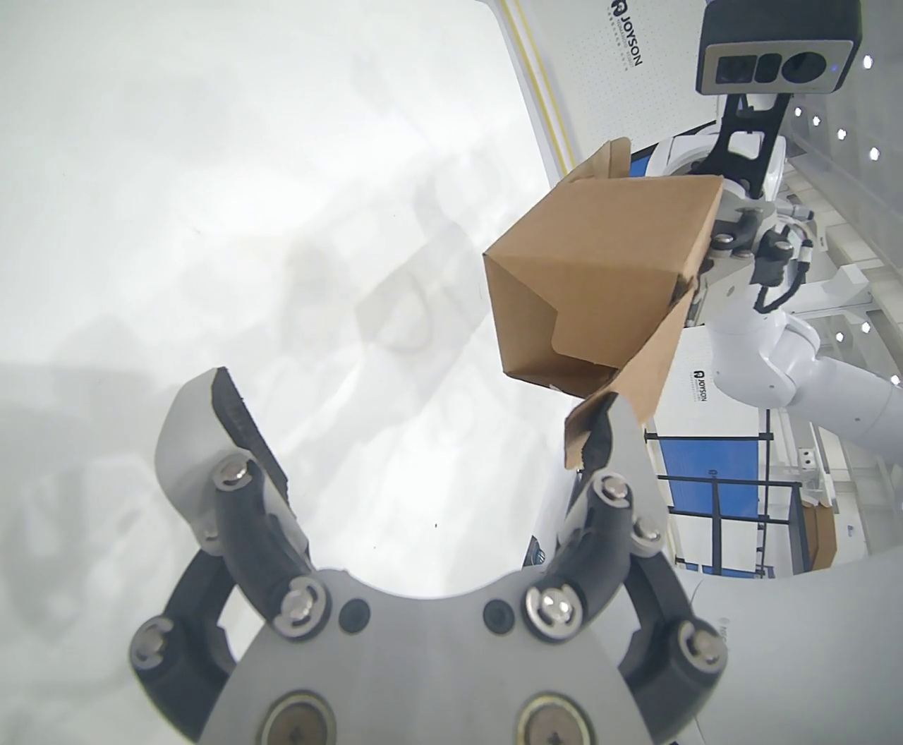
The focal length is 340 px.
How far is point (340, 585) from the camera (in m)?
0.061
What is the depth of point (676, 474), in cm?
330.1
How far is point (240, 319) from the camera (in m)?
0.176
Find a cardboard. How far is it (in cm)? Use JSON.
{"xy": [590, 280], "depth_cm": 12.8}
